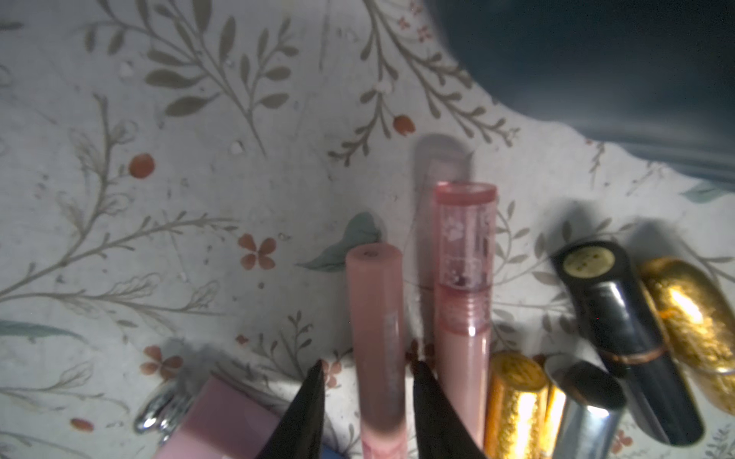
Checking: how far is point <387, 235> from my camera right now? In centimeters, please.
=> It's about 8.3 centimeters away.
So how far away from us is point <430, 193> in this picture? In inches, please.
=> Point <430, 193> sits about 3.1 inches away.
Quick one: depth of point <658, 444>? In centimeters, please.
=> About 11.6 centimeters from the camera.
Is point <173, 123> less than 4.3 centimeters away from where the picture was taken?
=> nope
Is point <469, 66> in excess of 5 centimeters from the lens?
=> yep
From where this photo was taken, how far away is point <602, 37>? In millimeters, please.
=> The depth is 66 millimeters.
